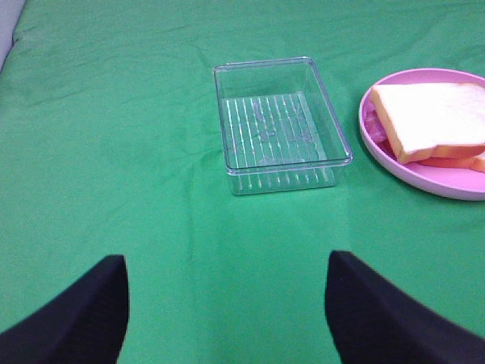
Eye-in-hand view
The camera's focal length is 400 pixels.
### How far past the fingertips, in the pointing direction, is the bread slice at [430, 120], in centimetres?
33.1 centimetres.

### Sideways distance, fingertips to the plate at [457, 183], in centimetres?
Approximately 26.0 centimetres to the right.

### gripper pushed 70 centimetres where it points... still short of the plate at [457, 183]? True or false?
False.

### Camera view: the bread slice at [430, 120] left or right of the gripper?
It's right for the bread slice at [430, 120].

